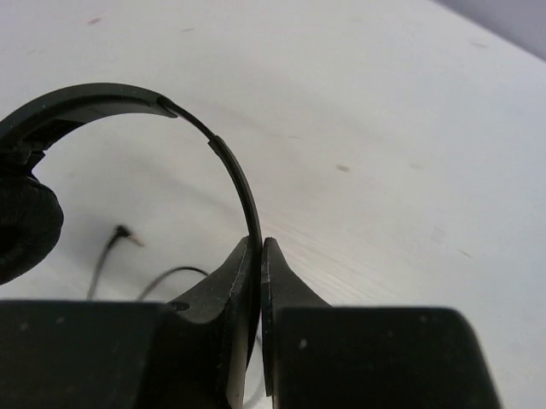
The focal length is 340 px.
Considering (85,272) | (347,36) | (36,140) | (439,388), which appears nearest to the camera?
(439,388)

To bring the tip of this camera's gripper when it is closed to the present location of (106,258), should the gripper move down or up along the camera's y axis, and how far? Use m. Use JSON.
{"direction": "down", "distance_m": 0.030}

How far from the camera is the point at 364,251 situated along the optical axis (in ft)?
1.08

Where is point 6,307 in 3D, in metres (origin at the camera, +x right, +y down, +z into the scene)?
(-0.028, 0.010, 0.034)

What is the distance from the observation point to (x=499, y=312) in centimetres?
32.7

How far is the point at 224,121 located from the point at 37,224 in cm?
22.2

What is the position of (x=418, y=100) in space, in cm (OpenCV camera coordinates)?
(16.0, -12.0, 36.5)

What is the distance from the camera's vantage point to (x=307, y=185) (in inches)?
13.33

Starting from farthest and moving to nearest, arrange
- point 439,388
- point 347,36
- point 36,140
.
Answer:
point 347,36
point 36,140
point 439,388

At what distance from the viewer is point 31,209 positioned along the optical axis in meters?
0.15

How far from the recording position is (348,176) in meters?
0.34

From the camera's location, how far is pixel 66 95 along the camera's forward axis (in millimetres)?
132

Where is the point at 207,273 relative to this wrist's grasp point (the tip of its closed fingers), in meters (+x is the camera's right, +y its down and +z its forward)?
(-0.056, 0.044, 0.167)

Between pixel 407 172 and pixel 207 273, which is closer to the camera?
pixel 207 273

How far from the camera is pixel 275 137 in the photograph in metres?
0.35

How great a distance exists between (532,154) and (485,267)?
141 mm

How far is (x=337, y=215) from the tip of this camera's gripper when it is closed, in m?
0.20

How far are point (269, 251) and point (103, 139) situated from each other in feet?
0.93

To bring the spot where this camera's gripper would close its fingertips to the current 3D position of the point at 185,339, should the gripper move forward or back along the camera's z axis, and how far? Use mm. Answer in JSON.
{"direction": "back", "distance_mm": 106}

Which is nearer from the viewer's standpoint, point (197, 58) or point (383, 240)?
point (383, 240)

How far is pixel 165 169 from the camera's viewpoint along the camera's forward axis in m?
0.33

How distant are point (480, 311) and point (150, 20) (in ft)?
1.51

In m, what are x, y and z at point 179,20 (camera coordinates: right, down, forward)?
(-0.103, -0.207, 0.364)

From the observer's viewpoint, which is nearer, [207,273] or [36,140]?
[36,140]

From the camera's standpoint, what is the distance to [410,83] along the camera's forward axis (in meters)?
0.37

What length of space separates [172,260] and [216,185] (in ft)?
0.27

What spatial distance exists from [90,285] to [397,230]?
11.81 inches
